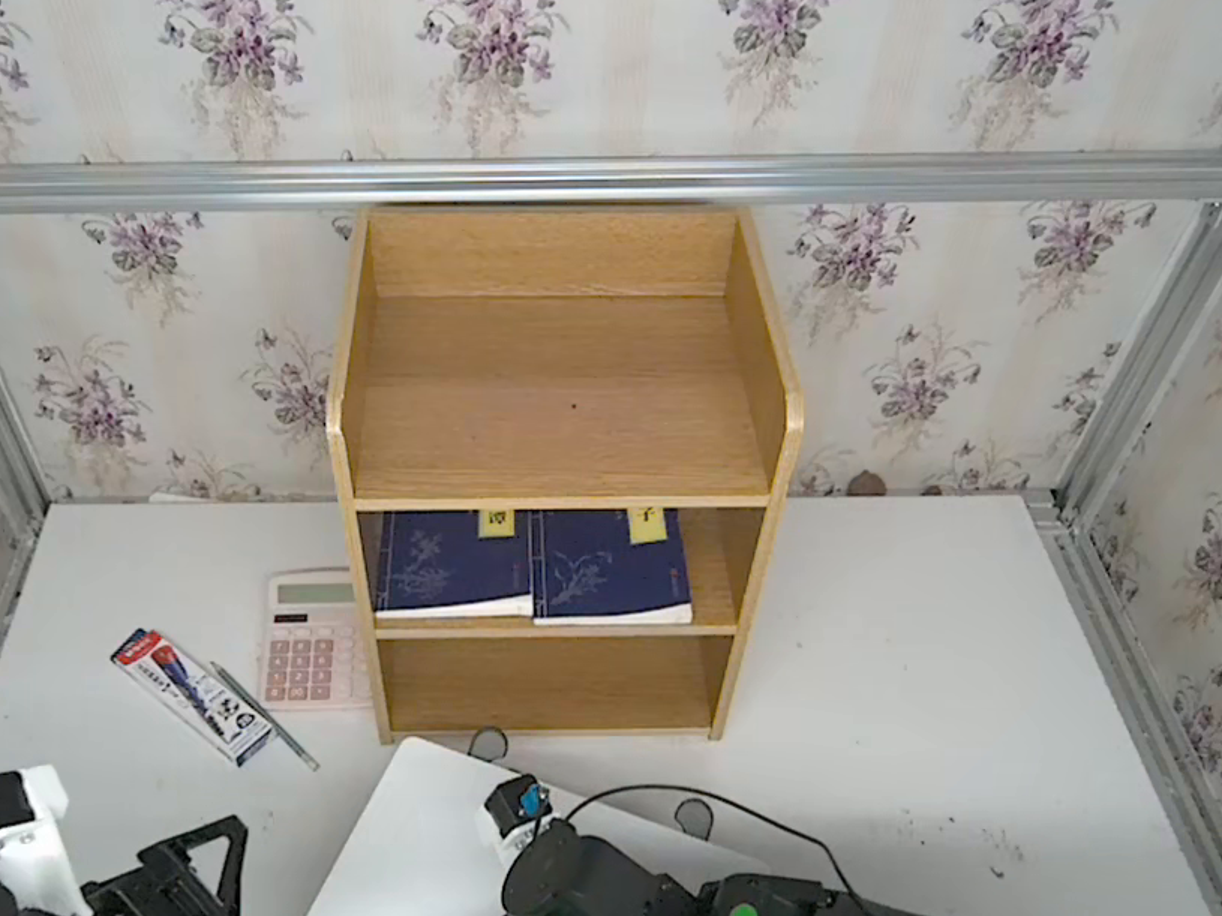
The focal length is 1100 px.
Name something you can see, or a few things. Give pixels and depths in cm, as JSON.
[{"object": "pink calculator", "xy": [317, 654], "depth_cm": 107.6}, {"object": "wooden shelf unit", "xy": [566, 441], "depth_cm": 82.5}]
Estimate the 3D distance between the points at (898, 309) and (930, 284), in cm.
3.8
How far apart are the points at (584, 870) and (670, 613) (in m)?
0.357
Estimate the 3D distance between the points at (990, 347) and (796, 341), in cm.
20.8
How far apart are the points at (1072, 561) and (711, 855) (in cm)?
64.7
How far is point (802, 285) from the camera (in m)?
1.086
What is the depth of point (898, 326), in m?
1.123
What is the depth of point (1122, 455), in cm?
120.1
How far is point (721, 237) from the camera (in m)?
0.897
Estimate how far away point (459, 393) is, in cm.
85.5
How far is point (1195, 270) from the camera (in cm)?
103.2
